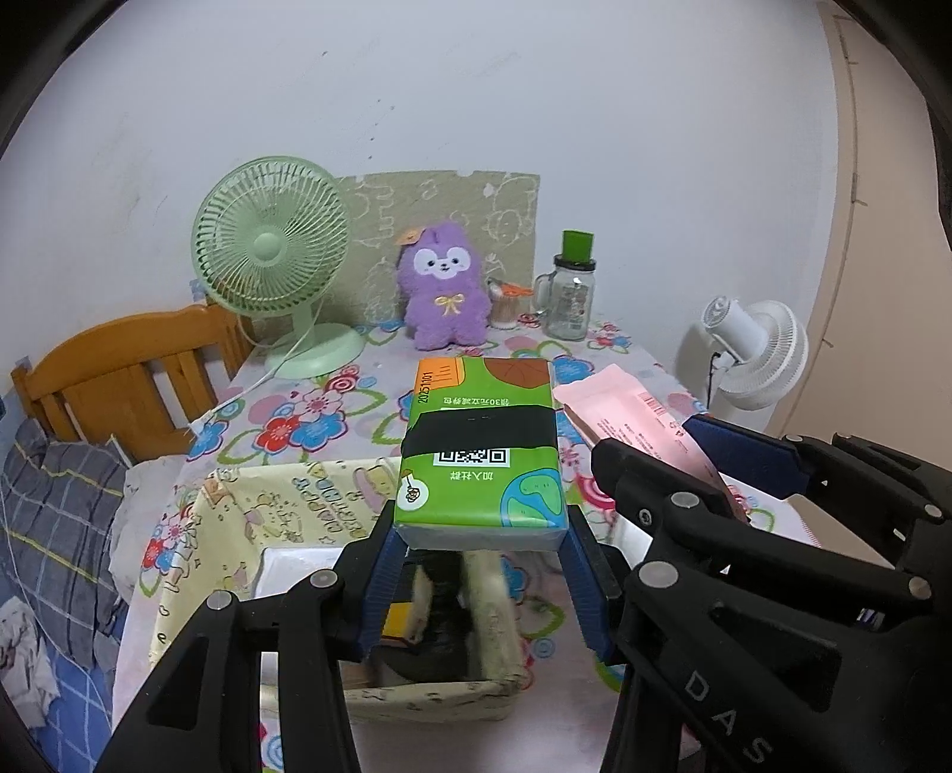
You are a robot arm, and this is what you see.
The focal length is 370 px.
If the arm slides the green desk fan to the left in the image, does that move it away from or toward the purple plush?
Away from.
Judging sizes from this photo as if everything were the same distance away, would you underestimate or overestimate the size of the purple plush relative to the green desk fan?
Underestimate.
Would the green desk fan get closer to the centre if the camera's view shifted left?
Yes.
